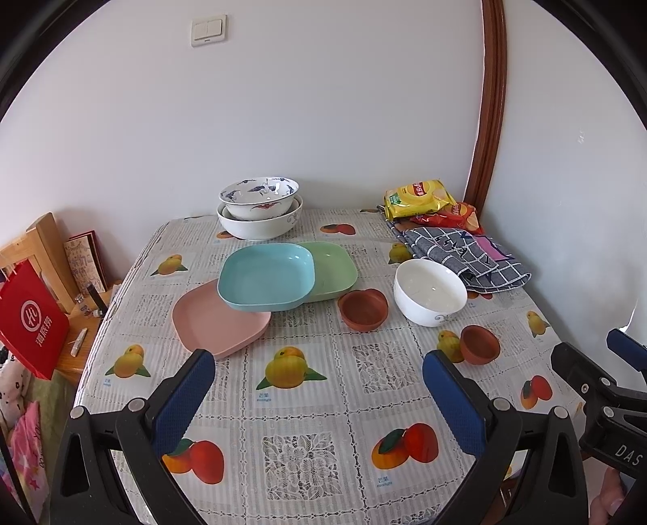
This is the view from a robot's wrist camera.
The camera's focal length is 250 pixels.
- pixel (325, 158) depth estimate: 60.3 cm.
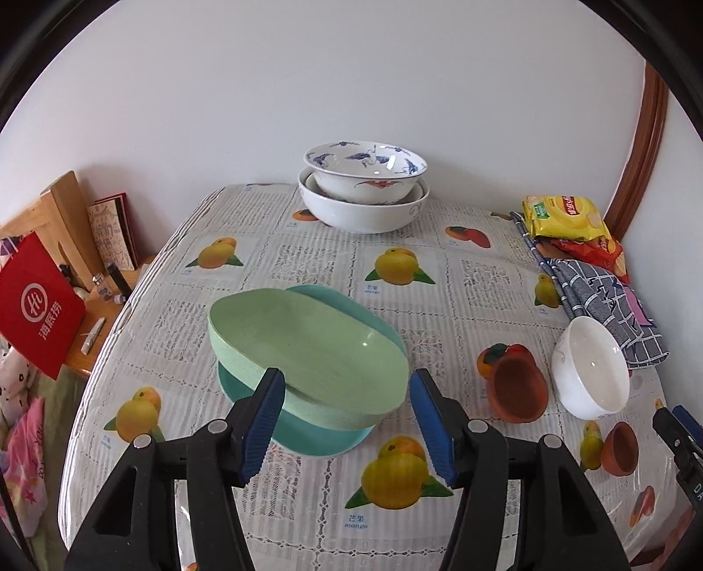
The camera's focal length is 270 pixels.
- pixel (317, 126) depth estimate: 41.1 cm.
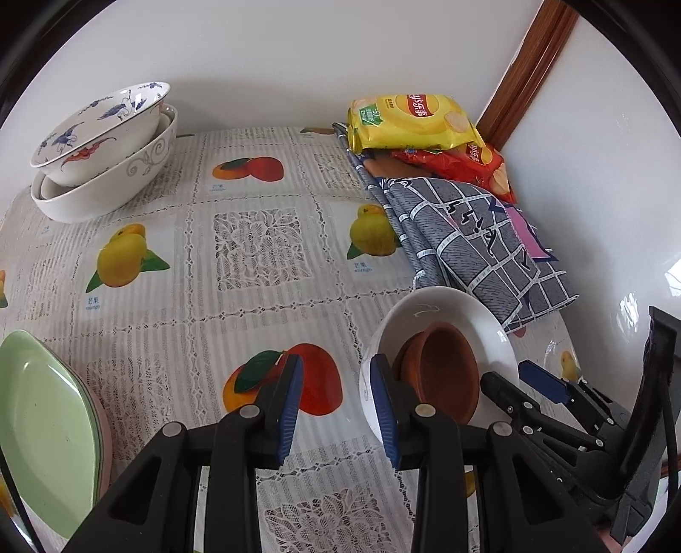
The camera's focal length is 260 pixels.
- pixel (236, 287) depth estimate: 19.6 cm.
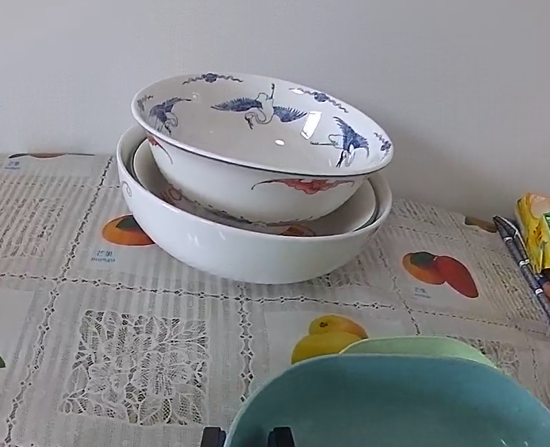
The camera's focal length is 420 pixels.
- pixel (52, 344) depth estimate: 20.8 cm.
